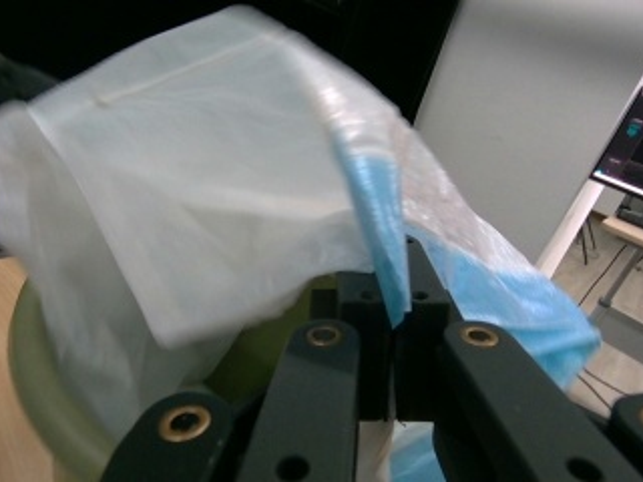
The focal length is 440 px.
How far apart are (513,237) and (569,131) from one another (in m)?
0.45

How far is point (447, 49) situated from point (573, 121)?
1.863ft

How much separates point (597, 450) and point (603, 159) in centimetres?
183.0

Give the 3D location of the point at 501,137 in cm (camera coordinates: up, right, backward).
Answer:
(40.6, 70.6, -168.6)

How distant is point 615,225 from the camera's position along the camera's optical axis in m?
1.33

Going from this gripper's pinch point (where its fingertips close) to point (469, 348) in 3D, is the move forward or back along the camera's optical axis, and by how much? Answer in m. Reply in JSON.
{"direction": "back", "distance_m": 0.046}

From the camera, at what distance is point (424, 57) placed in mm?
1700

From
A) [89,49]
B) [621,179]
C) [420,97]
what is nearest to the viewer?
[89,49]

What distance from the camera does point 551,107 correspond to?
1.56 meters

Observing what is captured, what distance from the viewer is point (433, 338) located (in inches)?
3.02

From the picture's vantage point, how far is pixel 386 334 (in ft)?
0.26

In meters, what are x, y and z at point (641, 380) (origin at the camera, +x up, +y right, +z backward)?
(-0.659, 1.513, -1.995)

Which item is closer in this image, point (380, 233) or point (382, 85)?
point (380, 233)

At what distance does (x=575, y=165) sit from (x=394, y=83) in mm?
740

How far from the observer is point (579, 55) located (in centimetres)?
147.7

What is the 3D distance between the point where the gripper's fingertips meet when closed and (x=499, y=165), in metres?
1.77

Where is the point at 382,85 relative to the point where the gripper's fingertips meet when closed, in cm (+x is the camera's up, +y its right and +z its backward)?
(60.2, 22.3, -154.9)

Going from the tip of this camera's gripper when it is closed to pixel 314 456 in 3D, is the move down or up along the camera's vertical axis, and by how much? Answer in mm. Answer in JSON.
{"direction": "down", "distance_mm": 17}

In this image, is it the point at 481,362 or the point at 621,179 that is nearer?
the point at 481,362

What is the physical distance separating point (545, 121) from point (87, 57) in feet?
4.89

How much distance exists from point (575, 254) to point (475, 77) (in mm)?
2506

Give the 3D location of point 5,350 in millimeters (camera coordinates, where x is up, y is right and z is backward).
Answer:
(-92, -264, -372)

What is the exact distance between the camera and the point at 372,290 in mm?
83

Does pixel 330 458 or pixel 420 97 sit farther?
pixel 420 97

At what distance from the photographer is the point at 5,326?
0.40m

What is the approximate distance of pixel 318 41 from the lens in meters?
1.42

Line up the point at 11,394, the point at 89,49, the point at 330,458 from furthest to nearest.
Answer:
the point at 89,49
the point at 11,394
the point at 330,458
